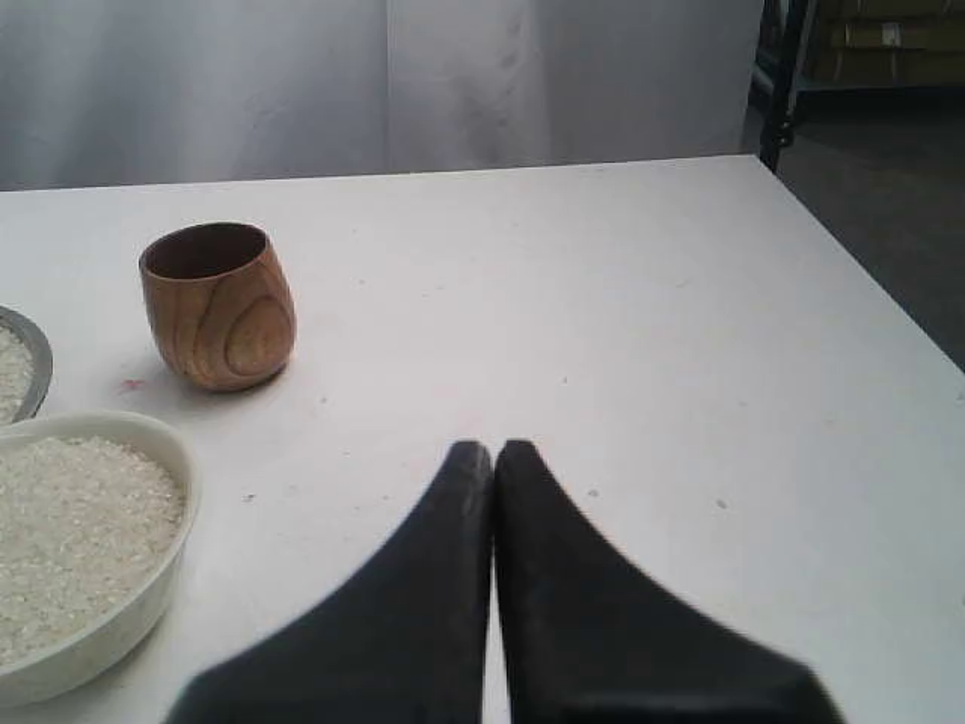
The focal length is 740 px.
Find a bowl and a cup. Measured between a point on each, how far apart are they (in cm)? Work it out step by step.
Bowl: at (143, 596), depth ≈ 25.5 cm
Cup: at (219, 306), depth ≈ 37.8 cm
Offset across the image ≈ 10.4 cm
Depth offset = 37.8 - 25.5 = 12.3 cm
Straight-line distance = √(offset across the image² + depth offset²) = √(10.4² + 12.3²) = 16.1 cm
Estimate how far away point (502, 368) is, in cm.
43.7
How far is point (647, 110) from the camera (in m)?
0.88
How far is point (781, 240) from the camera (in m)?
0.56
